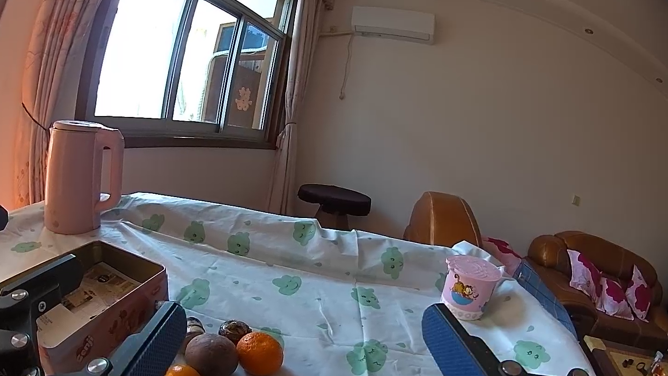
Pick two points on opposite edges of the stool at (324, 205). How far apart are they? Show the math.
Actual size ≈ 51.6 cm
Endpoints: (300, 199), (364, 215)
Size in pixels = sqrt((364 - 300)^2 + (215 - 199)^2) = 66 px
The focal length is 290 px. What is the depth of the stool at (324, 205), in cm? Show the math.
Depth = focal length * actual size / size in pixels = 290 * 51.6 / 66 = 226.7 cm
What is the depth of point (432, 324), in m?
0.10
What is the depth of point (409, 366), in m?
0.29
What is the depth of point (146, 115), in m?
1.33
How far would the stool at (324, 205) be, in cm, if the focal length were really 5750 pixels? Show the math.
Depth = focal length * actual size / size in pixels = 5750 * 51.6 / 66 = 4495.5 cm
